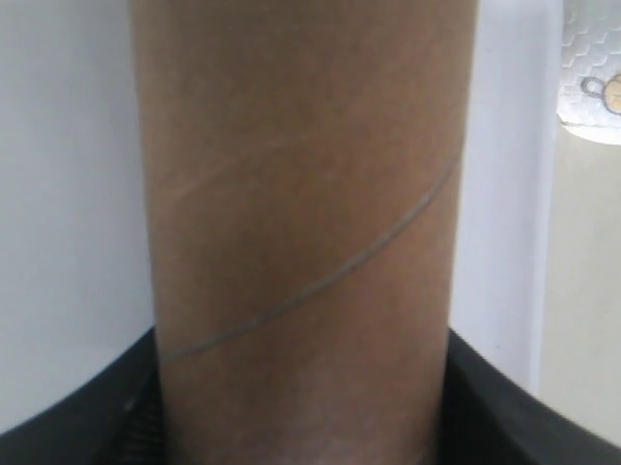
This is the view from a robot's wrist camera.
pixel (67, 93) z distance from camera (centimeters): 11.1
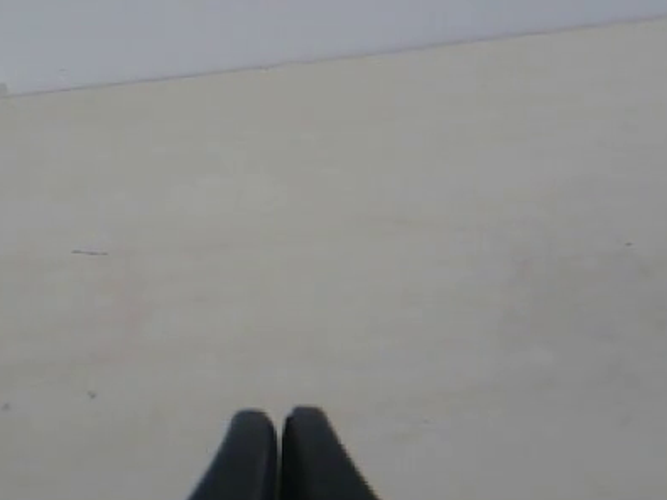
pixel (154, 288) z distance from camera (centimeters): 43.9
